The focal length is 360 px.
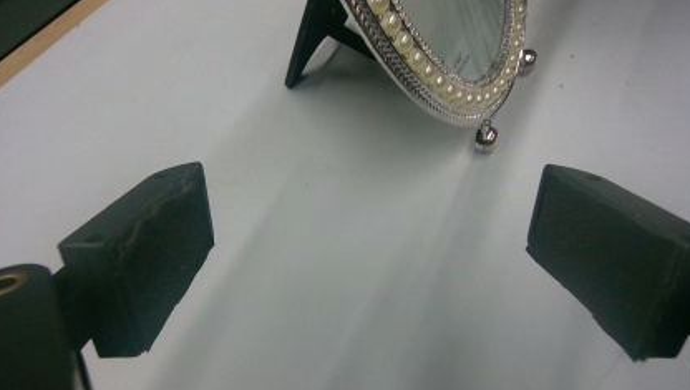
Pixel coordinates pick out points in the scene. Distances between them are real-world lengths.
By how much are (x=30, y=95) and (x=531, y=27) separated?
364 millimetres

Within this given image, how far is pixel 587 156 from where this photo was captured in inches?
6.29

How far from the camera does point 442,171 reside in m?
0.172

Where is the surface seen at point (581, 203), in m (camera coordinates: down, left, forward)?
(0.002, -0.050, 0.076)

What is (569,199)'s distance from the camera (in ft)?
0.257

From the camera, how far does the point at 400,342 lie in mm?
136

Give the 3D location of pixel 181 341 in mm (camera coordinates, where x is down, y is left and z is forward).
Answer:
(63, 70, 153)

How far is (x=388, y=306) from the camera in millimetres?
144

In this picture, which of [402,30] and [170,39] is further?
[170,39]

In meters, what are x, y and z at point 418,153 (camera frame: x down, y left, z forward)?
(-0.021, -0.037, 0.180)

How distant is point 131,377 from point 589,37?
28.1 centimetres

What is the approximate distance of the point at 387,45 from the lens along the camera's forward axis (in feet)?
0.384

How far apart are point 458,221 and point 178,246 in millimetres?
116

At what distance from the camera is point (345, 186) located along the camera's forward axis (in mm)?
178

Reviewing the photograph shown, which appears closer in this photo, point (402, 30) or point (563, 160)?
point (402, 30)

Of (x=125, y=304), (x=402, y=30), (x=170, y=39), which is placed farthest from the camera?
(x=170, y=39)

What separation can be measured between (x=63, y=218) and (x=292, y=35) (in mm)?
184

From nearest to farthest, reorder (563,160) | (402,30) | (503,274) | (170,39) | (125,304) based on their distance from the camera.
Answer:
(125,304), (402,30), (503,274), (563,160), (170,39)

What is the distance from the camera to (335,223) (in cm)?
16.9

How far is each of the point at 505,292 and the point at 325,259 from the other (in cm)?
7.4

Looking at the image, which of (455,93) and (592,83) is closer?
(455,93)

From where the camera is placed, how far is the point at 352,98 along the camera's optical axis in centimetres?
21.0

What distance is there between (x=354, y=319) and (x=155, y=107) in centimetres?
19.7
